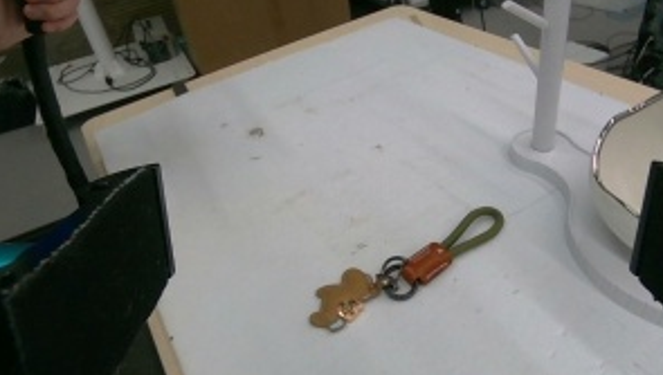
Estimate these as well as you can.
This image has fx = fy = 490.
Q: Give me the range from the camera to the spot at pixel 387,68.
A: roughly 66.9 centimetres
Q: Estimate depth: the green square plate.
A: This photo doesn't show any green square plate.
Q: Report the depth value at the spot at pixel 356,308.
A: roughly 36.1 centimetres
